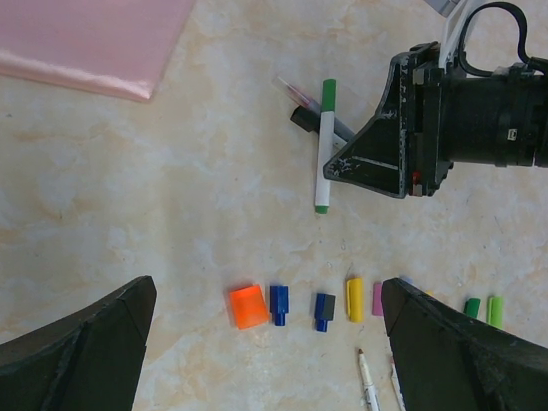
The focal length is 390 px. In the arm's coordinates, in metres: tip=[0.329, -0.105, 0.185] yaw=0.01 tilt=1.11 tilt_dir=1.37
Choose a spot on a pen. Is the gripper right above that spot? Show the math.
Pen: at (369, 388)
Going straight down, the gripper lands at: (186, 303)
Error right in the picture ~ 0.169 m
Error up in the picture ~ -0.075 m
Picture right, in the arm's axes = (cos(yaw), sin(yaw)) = (cos(0.01), sin(0.01)) = (1.000, 0.010)
Picture up, in the arm's axes = (-sin(yaw), cos(yaw)) = (-0.010, 1.000)
Move = error right * picture right + error up * picture up = 0.169 * (1.000, 0.010) + (-0.075) * (-0.010, 1.000) = (0.170, -0.073) m
New position = tip + move = (0.329, -0.105) + (0.170, -0.073) = (0.499, -0.178) m
Distance to move = sqrt(0.170**2 + (-0.073)**2) = 0.185 m
Lined up (within 0.02 m)? 0.185 >= 0.02, so no
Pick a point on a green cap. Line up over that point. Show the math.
Green cap: at (329, 83)
Going straight down, the gripper lands at: (186, 303)
Error right in the picture ~ 0.119 m
Error up in the picture ~ 0.202 m
Picture right, in the arm's axes = (cos(yaw), sin(yaw)) = (cos(0.01), sin(0.01)) = (1.000, 0.010)
Picture up, in the arm's axes = (-sin(yaw), cos(yaw)) = (-0.010, 1.000)
Move = error right * picture right + error up * picture up = 0.119 * (1.000, 0.010) + 0.202 * (-0.010, 1.000) = (0.117, 0.203) m
New position = tip + move = (0.329, -0.105) + (0.117, 0.203) = (0.446, 0.098) m
Distance to move = sqrt(0.117**2 + 0.203**2) = 0.234 m
Lined up already (within 0.02 m)? 0.234 >= 0.02, so no
